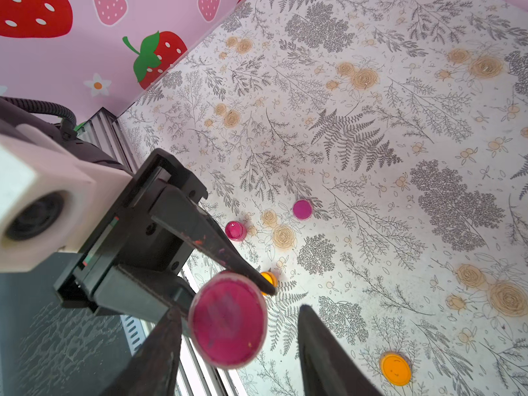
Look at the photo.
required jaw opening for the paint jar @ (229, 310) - 32 mm
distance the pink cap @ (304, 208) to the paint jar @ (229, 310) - 311 mm
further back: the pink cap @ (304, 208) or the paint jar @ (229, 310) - the pink cap
